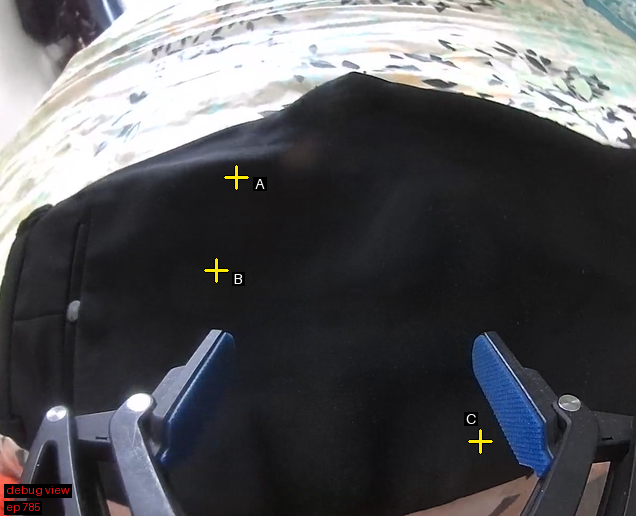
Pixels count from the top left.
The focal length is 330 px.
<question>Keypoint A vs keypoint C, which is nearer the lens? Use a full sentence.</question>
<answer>Between keypoint A and keypoint C, the one that comes first in depth is keypoint C.</answer>
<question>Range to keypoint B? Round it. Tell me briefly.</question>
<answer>The scene depth at keypoint B is 0.15 m.</answer>
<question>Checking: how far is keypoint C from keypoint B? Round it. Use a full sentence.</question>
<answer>The estimated distance from keypoint B to keypoint C is 0.14 m.</answer>
